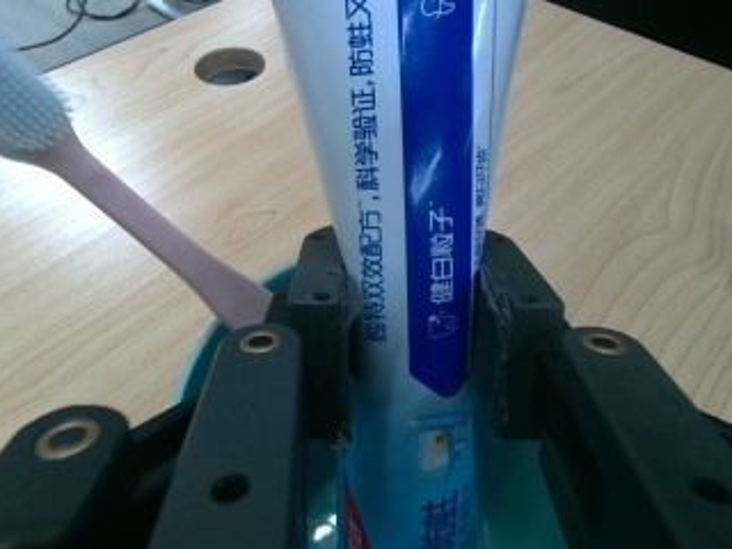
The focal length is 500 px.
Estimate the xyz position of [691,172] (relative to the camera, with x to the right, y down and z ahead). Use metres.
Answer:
(0.194, -0.061, 0.291)

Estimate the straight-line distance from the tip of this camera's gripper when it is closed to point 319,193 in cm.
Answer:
17.4

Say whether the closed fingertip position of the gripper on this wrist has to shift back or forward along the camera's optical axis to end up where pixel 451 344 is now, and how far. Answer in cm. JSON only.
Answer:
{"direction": "back", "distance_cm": 2.1}

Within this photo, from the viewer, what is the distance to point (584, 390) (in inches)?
2.59

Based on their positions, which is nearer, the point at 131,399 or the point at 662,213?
the point at 131,399

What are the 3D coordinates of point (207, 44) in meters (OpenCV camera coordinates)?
(-0.117, -0.170, 0.368)

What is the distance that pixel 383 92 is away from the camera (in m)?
0.078

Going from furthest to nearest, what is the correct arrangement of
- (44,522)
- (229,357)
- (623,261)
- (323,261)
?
(623,261) > (323,261) > (229,357) > (44,522)

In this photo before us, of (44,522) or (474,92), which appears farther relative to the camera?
(474,92)

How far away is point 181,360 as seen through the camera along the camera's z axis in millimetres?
213

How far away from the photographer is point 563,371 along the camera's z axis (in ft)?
0.238

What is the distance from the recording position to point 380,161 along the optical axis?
81 millimetres

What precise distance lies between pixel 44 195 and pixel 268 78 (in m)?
0.158

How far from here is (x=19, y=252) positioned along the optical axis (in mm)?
247

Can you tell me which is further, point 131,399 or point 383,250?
point 131,399

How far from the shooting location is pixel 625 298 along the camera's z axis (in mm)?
235

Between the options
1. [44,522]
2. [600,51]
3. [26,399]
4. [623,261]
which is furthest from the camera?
[600,51]

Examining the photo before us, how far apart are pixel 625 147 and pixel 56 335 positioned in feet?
1.070

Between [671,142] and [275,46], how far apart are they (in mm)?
278

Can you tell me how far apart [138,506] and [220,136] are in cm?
27.5

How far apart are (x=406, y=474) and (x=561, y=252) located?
7.41 inches

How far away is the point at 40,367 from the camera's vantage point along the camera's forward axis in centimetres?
21.0

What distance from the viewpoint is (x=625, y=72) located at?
354 mm

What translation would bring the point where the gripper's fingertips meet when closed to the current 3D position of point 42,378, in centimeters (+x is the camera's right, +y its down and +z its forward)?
(-14.6, 4.1, 9.6)

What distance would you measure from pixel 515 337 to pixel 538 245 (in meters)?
0.188

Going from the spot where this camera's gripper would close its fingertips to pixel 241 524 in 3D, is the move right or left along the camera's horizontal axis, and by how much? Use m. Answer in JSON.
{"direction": "left", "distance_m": 0.023}

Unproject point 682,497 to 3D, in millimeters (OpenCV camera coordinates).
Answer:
(32, 22, 49)
